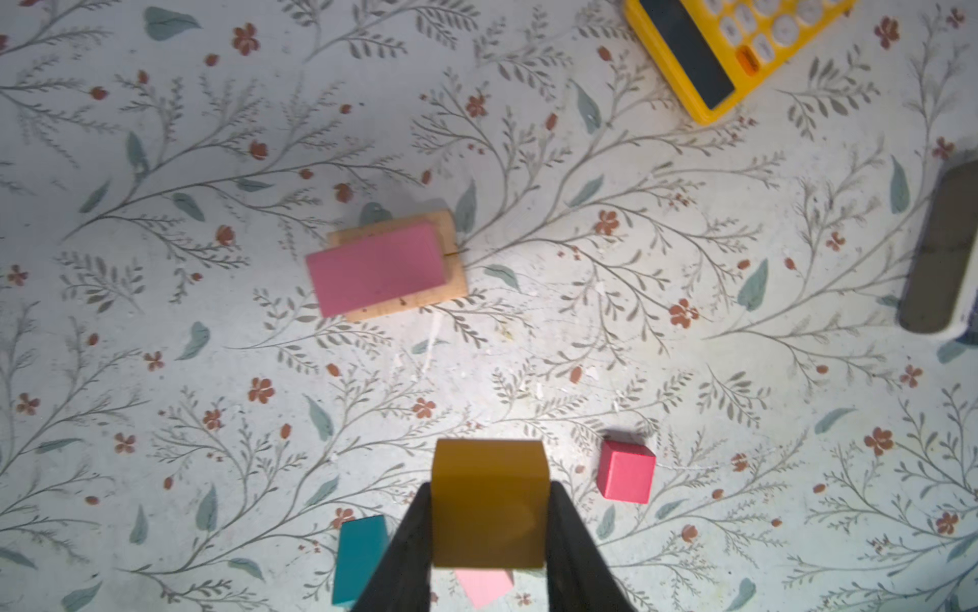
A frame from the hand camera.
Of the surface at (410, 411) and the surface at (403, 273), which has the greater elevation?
surface at (403, 273)
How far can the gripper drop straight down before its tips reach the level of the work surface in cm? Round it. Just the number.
13
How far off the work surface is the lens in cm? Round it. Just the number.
22
